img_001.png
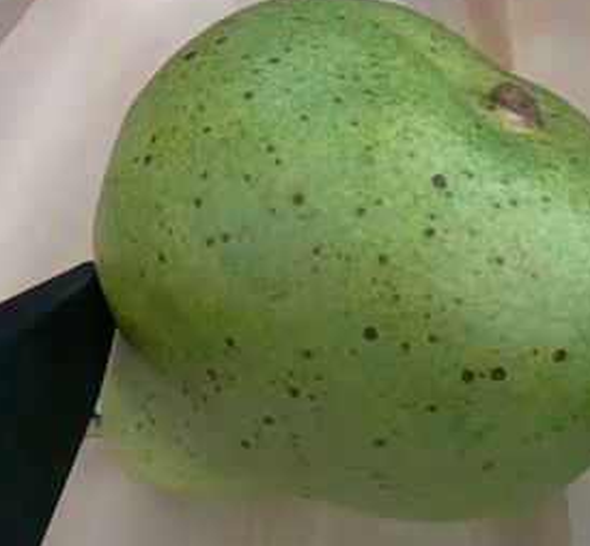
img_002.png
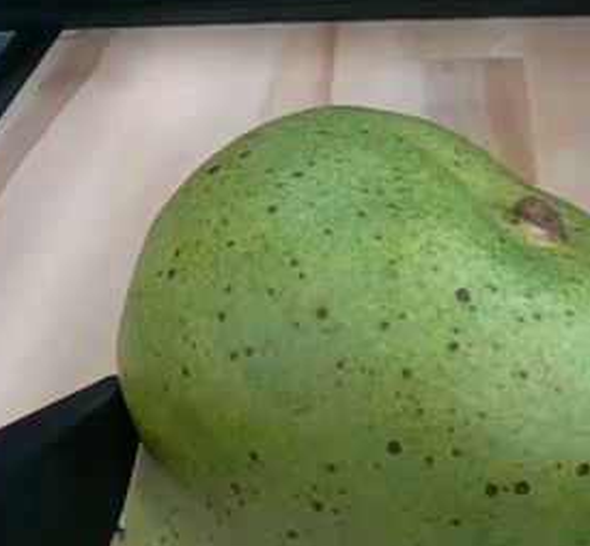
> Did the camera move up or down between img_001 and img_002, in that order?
Up.
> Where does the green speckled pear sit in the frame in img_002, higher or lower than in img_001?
Lower.
